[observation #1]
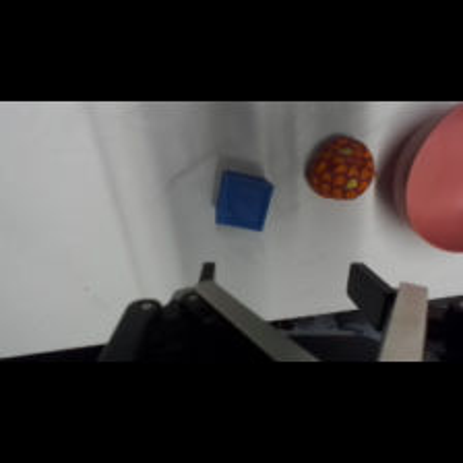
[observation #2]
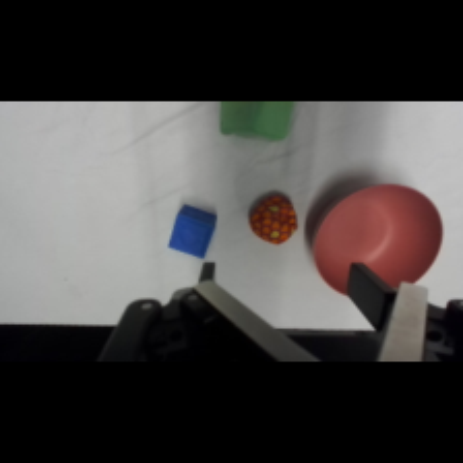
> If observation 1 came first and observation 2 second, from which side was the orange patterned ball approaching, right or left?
Right
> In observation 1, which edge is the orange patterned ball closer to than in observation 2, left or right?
Right
